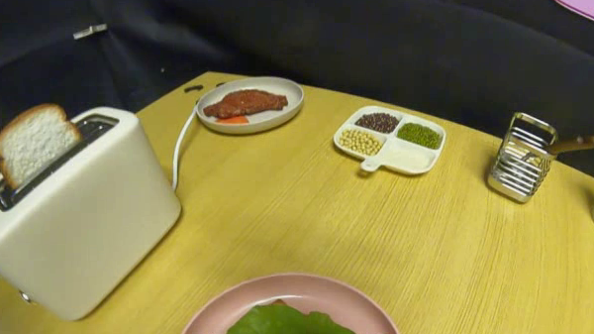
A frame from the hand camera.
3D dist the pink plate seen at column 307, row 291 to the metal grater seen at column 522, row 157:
37 cm.
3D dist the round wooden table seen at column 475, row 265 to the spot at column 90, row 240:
41 cm.
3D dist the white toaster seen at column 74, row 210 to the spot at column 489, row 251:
44 cm.
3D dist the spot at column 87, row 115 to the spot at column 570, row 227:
64 cm.
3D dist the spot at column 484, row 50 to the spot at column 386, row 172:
33 cm.
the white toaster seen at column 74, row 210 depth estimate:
24 cm.
